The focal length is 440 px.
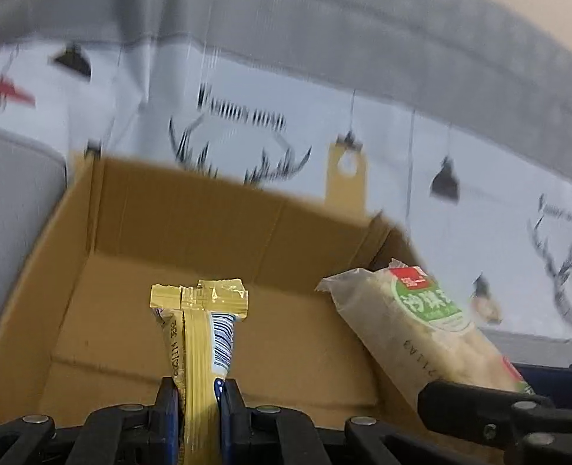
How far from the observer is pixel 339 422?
12.67 inches

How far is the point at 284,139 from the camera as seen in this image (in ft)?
1.838

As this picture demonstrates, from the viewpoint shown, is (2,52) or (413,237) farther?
(413,237)

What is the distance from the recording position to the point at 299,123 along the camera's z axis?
22.51 inches

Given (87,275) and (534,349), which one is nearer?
(87,275)

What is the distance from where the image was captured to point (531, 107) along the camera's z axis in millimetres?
677

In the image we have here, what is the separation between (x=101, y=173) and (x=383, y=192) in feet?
1.262

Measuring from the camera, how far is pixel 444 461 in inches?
3.01

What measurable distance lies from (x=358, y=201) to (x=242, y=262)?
0.233 metres

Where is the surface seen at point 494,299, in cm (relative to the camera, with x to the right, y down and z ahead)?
(31.7, 9.0, 60.5)

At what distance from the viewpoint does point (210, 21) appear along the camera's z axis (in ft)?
1.717

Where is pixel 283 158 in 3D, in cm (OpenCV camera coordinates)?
(-0.1, -9.3, 55.3)

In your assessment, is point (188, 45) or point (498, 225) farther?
point (498, 225)

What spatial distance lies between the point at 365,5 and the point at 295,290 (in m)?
0.437

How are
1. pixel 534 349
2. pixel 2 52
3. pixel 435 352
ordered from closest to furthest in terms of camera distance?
pixel 435 352 → pixel 2 52 → pixel 534 349

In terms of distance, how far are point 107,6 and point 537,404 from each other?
23.99 inches

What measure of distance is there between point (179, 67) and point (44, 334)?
14.69 inches

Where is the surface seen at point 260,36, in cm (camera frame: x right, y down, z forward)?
(-2.5, -26.5, 55.2)

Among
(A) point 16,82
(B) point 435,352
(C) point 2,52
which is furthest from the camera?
(C) point 2,52

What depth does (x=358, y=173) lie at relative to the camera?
1.928 ft

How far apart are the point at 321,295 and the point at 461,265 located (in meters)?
0.282

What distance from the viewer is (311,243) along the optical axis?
39.9cm

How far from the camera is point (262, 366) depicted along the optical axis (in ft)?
1.121
